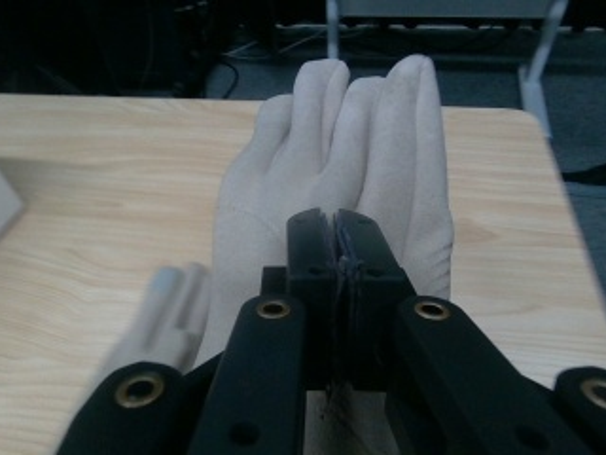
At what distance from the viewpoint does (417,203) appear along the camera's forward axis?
0.13 metres

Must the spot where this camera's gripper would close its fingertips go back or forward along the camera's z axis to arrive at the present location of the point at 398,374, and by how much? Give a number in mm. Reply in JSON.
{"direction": "back", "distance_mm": 37}

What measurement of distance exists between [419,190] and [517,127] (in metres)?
0.36

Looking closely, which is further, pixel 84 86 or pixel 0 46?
pixel 84 86

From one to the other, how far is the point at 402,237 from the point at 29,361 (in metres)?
0.28

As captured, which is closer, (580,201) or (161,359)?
(161,359)

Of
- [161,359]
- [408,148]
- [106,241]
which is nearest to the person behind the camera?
[408,148]

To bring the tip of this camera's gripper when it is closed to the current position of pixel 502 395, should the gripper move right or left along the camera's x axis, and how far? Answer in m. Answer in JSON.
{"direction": "right", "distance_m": 0.021}

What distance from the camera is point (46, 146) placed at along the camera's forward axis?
17.95 inches

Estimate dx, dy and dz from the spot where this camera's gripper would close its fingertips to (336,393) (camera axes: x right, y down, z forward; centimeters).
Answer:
(0.3, 3.1, -1.9)

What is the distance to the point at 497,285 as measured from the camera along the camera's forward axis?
0.30m

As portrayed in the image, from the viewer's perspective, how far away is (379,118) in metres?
0.15

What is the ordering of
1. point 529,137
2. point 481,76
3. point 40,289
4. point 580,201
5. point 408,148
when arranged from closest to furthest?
point 408,148 < point 40,289 < point 529,137 < point 580,201 < point 481,76

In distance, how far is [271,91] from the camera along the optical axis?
1.70 metres

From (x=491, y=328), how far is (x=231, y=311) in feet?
0.68

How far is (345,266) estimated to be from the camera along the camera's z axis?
87 mm

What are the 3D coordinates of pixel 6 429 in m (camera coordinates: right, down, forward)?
(-0.185, 0.126, 0.248)

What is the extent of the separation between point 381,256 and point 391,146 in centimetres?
6.2

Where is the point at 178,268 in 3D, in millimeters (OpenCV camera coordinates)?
(-94, 31, 307)

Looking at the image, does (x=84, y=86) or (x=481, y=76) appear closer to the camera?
(x=84, y=86)

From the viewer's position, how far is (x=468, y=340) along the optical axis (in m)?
0.07

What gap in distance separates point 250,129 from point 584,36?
2.04 m

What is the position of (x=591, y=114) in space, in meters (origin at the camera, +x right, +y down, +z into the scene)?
(1.000, -0.391, 1.456)

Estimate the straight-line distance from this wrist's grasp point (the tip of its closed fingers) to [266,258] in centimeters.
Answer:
2.5

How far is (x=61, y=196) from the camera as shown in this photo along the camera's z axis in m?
0.40

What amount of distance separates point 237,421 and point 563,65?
2.08 meters

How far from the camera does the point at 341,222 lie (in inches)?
3.96
